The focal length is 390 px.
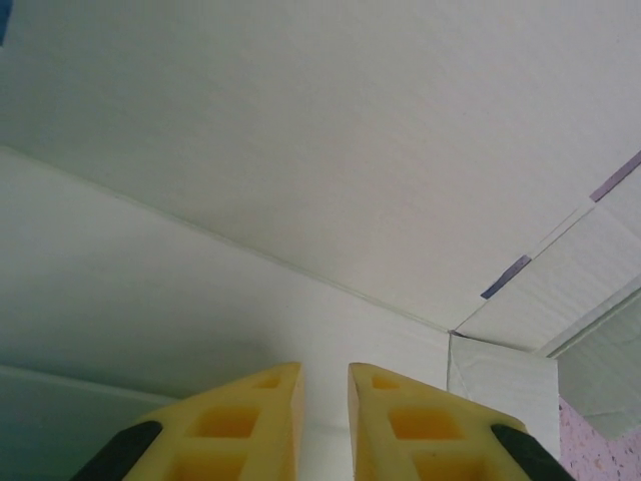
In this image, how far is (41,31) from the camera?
0.076 metres

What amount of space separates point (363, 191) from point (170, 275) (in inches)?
2.08

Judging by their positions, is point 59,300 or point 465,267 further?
point 465,267

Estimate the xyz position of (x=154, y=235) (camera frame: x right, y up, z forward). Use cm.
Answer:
(-4.0, 0.1, 9.5)

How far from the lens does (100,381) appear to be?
0.264 ft

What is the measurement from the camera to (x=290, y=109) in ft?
0.291

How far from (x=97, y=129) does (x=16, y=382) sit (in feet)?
0.176

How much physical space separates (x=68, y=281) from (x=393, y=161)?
7.9cm

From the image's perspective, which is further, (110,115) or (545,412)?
(545,412)

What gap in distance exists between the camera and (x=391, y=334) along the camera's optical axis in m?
0.129

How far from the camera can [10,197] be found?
0.080 m

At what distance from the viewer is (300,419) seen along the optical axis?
91 millimetres

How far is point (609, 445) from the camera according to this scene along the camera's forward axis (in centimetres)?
18.6

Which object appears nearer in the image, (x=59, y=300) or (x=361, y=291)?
(x=59, y=300)

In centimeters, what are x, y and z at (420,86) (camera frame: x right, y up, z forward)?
(2.3, 3.5, 8.8)

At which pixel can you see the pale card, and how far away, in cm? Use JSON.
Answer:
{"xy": [300, 150], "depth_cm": 9.5}

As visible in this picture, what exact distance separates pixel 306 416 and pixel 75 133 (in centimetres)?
8.9

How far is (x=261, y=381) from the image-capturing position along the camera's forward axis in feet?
0.262
